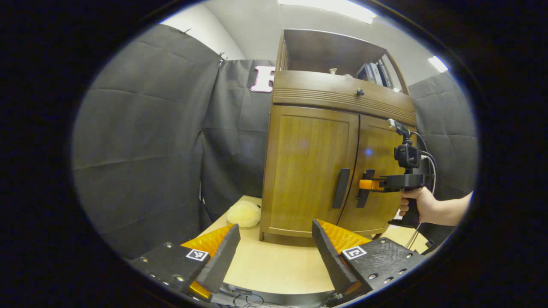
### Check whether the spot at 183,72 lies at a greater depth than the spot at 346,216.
Yes

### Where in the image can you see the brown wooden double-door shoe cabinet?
329,171

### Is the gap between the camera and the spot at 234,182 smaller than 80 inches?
Yes

